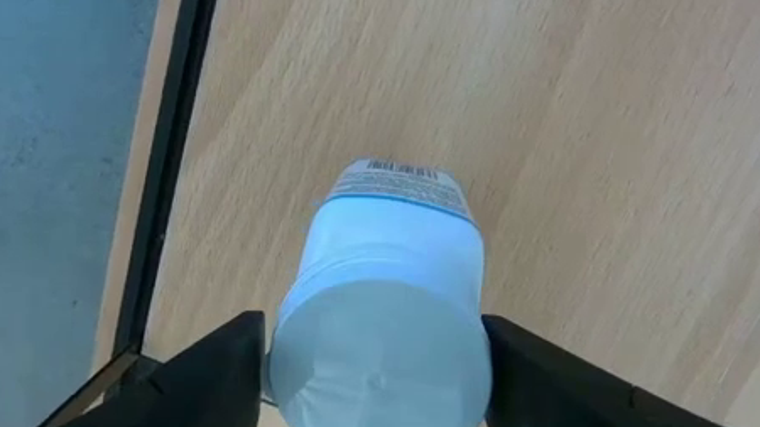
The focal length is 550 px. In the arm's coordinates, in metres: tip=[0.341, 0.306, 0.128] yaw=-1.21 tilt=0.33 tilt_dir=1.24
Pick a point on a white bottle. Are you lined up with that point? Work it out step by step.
White bottle: pixel (380, 363)
Going straight down, the gripper lands at: (374, 340)
Gap right in the image ~ 0.005 m
Gap up in the image ~ 0.004 m
Image right, in the arm's axes = (cos(yaw), sin(yaw)) = (cos(-1.21), sin(-1.21)) = (0.353, -0.936)
Image up, in the arm's axes = (-sin(yaw), cos(yaw)) = (0.936, 0.353)
Move = gap right * image right + gap up * image up = 0.005 * (0.353, -0.936) + 0.004 * (0.936, 0.353) = (0.006, -0.003) m
New position = tip + move = (0.341, 0.306) + (0.006, -0.003) = (0.347, 0.303) m
Distance to move = sqrt(0.006**2 + (-0.003)**2) = 0.007 m
Lined up (within 0.02 m)? 0.007 < 0.02, so yes
